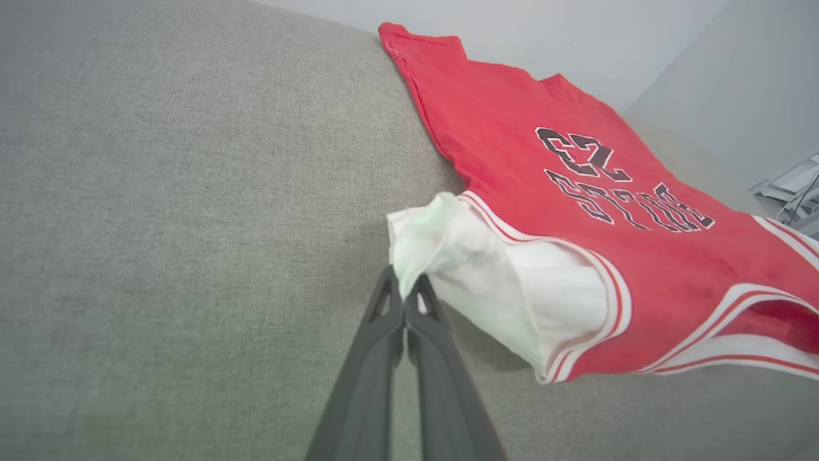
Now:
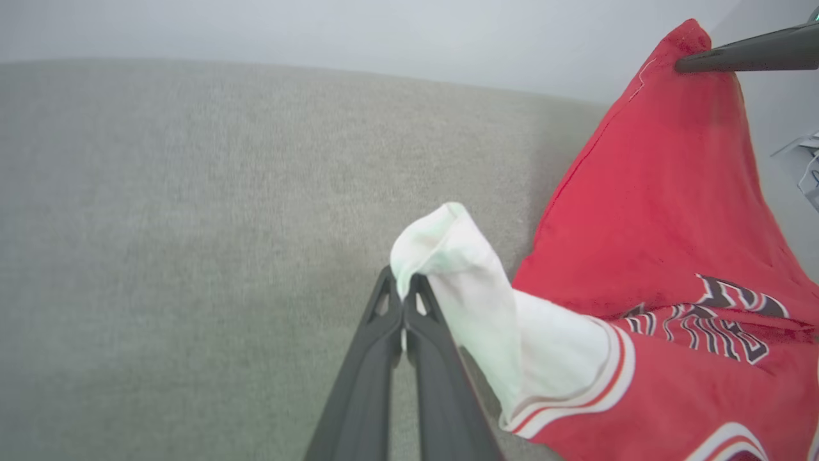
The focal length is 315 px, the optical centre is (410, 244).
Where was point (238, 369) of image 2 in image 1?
[266, 156]
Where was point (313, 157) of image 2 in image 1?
[338, 61]
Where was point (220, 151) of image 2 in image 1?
[269, 44]
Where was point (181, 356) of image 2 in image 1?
[225, 141]
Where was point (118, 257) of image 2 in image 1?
[186, 82]
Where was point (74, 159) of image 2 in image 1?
[159, 28]
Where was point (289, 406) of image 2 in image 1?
[301, 185]
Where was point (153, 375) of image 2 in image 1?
[202, 146]
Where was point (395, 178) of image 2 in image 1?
[400, 85]
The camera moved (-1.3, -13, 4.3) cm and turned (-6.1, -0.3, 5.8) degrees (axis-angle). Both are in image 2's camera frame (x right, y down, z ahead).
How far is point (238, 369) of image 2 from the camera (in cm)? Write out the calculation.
Same point in image 1: (266, 156)
Lens distortion: small
Corrected for the turn = (266, 156) rotated by (6.1, 0.3, -5.8) degrees = (253, 135)
Parallax in y = 135 - 369 = -234 px
Pixels from centre = 135 - 244 = -109 px
Depth = (focal length · move down - pixels from centre · move ahead) / parallax = (315 · (-13) - (-109) · 4.3) / (-234) = (-4095 - (-468.7)) / (-234) = -3626.3 / (-234) = 15.5 cm
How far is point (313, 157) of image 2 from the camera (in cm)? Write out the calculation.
Same point in image 1: (338, 61)
Lens distortion: small
Corrected for the turn = (338, 61) rotated by (6.1, 0.3, -5.8) degrees = (314, 22)
Parallax in y = 22 - 157 = -135 px
Pixels from centre = 22 - 244 = -222 px
Depth = (focal length · move down - pixels from centre · move ahead) / parallax = (315 · (-13) - (-222) · 4.3) / (-135) = (-4095 - (-954.6)) / (-135) = -3140.4 / (-135) = 23.3 cm
